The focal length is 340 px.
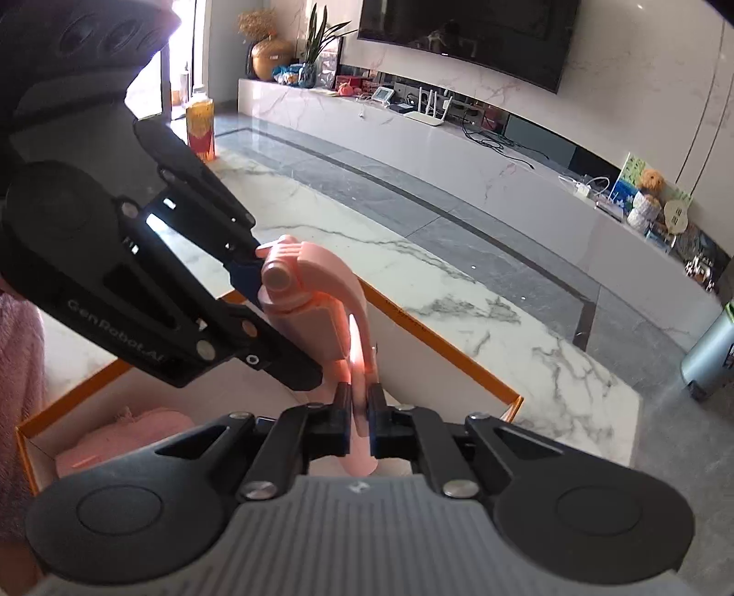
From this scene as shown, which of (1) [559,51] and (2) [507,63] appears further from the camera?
(2) [507,63]

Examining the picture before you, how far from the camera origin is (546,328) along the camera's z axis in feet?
1.448

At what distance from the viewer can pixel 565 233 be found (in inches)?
52.16

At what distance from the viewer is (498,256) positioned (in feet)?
4.285

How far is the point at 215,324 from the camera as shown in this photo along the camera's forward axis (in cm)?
11.5

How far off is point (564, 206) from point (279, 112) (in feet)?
6.272

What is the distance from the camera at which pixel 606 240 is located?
3.948 feet

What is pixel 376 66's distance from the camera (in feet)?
5.642

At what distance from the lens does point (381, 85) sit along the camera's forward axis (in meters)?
1.783

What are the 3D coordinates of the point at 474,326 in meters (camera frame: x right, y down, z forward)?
(0.144, 0.024, 0.423)

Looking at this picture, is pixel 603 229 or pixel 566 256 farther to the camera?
pixel 566 256

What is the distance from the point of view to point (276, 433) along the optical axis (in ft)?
0.256

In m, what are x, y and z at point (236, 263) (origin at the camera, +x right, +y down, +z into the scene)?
(-0.066, -0.023, 0.171)

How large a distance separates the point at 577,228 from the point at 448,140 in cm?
73.4

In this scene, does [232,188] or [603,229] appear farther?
[603,229]

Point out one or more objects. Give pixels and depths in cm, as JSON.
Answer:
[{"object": "orange carton", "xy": [201, 128], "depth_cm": 61.2}, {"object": "box", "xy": [435, 339], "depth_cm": 25.5}]

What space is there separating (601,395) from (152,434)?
0.493 m

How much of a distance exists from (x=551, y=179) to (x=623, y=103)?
0.557 m
